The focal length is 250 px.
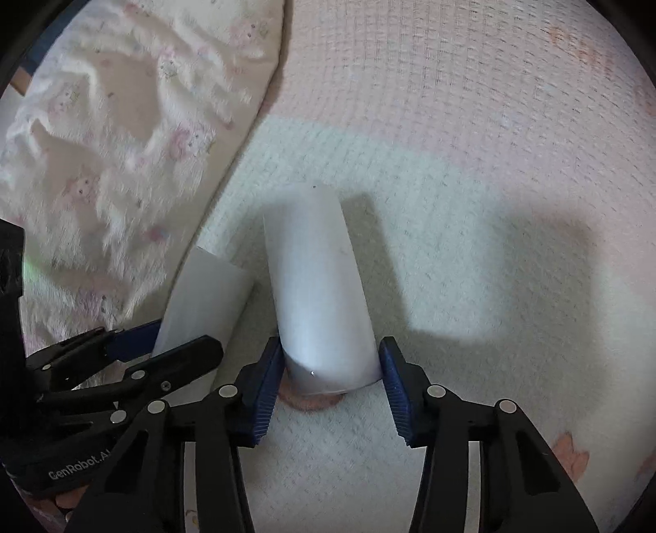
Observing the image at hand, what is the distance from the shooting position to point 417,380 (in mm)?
83

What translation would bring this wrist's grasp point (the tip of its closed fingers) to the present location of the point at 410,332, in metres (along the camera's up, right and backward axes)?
(0.004, 0.046, -0.008)

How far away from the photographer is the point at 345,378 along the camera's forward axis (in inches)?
3.90

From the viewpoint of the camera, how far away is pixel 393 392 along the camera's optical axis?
3.48 inches

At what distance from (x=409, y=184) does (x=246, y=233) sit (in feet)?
0.39

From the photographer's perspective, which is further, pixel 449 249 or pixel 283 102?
pixel 283 102

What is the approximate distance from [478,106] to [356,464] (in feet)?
0.91

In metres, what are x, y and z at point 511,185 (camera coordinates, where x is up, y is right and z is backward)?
(0.067, 0.136, -0.142)

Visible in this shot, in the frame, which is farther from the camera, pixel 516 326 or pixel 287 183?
pixel 287 183

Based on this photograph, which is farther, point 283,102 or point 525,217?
point 283,102

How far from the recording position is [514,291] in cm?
12.9

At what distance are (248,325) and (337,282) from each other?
0.247 ft

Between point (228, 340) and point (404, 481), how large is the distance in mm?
146

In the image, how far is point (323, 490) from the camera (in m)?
0.12

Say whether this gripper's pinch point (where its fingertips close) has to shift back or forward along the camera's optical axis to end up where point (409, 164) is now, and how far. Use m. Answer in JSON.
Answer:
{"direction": "forward", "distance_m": 0.031}

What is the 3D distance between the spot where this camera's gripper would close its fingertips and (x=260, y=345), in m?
0.05

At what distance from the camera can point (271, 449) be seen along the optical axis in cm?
13.1

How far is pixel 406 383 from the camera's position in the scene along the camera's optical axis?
0.08 m

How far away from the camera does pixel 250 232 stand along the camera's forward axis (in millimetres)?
170

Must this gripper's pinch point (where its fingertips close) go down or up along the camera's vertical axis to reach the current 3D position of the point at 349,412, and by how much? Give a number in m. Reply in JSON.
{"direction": "down", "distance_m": 0.043}

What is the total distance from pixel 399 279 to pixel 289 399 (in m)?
0.10

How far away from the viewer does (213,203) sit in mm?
184

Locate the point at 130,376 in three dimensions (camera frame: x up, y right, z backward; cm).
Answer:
(-4.3, -8.6, -7.7)

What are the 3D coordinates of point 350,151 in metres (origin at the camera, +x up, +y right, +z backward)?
(0.093, 0.016, -0.172)

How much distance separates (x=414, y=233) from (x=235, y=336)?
13.2 centimetres
